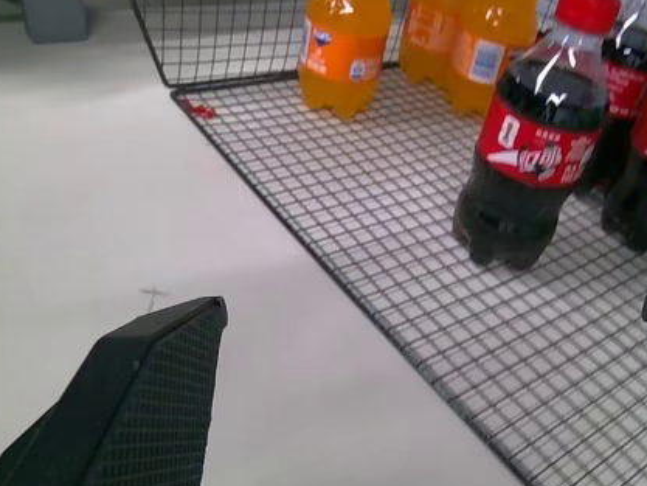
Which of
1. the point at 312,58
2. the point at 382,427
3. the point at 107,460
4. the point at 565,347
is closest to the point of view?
the point at 107,460

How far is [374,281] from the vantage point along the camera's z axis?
339mm

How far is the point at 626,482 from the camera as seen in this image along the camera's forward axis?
0.26 metres

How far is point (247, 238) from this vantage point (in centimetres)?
35.0

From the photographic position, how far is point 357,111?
0.47 metres

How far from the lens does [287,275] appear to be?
331 millimetres

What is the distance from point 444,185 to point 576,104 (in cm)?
13.7

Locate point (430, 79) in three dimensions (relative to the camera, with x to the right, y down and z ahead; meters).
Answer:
(0.095, -0.142, 0.537)

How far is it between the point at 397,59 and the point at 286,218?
25.9 centimetres

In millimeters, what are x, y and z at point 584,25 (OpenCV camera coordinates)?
(127, -106, 291)

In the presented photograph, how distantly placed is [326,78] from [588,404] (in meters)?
0.28

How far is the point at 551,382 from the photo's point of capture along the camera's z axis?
300 mm

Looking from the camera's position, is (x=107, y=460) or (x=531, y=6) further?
(x=531, y=6)

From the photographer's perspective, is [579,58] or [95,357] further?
[579,58]

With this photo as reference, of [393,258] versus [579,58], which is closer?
[579,58]

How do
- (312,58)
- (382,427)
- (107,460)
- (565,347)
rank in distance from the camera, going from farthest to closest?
(312,58) → (565,347) → (382,427) → (107,460)

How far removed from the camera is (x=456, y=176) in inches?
17.29

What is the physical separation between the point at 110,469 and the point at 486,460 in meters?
0.23

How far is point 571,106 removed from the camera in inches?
11.83

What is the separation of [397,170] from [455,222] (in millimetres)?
75

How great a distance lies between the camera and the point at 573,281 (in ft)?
1.22

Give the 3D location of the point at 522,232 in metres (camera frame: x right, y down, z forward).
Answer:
(0.113, -0.006, 0.340)
